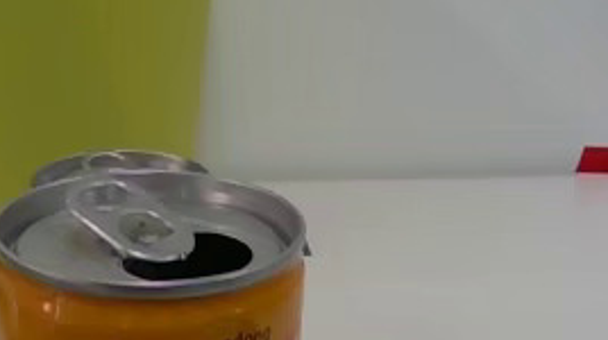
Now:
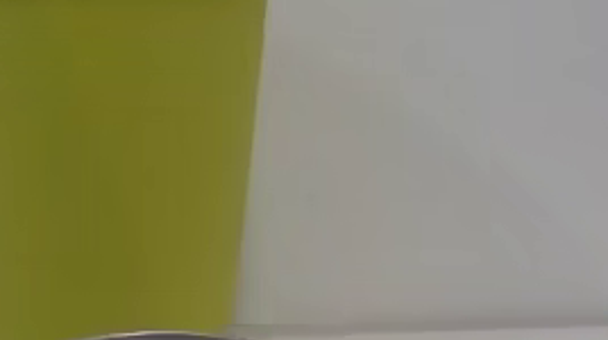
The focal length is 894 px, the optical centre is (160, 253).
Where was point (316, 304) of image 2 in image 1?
[282, 151]
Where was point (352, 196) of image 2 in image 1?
[319, 40]
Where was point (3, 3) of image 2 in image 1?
out of view
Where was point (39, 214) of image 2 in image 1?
out of view
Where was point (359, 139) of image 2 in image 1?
out of view
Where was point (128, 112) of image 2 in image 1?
out of view
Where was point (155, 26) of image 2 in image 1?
out of view
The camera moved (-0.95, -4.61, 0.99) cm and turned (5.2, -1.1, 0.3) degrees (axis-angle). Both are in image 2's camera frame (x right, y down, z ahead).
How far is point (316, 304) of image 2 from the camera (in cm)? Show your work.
In image 1: (282, 151)
Lens distortion: small
Corrected for the turn = (282, 151) rotated by (-5.2, 1.1, -0.3) degrees = (298, 232)
Parallax in y = 232 - 304 = -72 px
Pixels from centre = 232 - 253 = -21 px
Depth = (focal length * move down - pixels from centre * move ahead) / parallax = (894 * (-4.61) - (-21) * 0.99) / (-72) = (-4121.34 - (-20.79)) / (-72) = -4100.55 / (-72) = 57.0 cm
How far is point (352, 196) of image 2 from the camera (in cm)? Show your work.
In image 1: (319, 40)
Lens distortion: small
Corrected for the turn = (319, 40) rotated by (-5.2, 1.1, -0.3) degrees = (333, 123)
Parallax in y = 123 - 196 = -73 px
Pixels from centre = 123 - 253 = -130 px
Depth = (focal length * move down - pixels from centre * move ahead) / parallax = (894 * (-4.61) - (-130) * 0.99) / (-73) = (-4121.34 - (-128.7)) / (-73) = -3992.64 / (-73) = 54.7 cm
